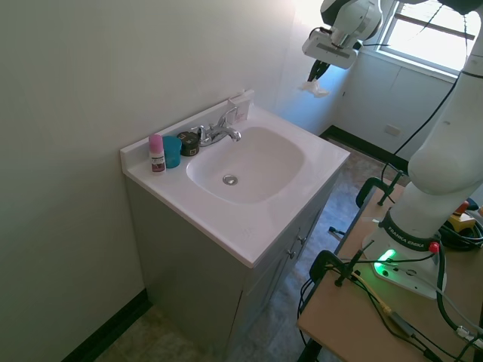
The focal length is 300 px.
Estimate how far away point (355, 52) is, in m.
1.018
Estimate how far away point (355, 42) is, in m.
0.980
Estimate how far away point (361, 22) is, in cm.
83.4
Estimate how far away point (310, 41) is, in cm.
97.4
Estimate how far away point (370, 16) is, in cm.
82.7
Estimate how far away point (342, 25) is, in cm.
85.0
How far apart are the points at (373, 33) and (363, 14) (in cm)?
6.6
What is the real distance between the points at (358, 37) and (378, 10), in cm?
7.9
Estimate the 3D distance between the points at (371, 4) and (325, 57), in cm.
22.0
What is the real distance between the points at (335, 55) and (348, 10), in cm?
21.4
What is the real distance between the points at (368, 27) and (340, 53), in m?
0.183
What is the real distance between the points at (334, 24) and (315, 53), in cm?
15.4
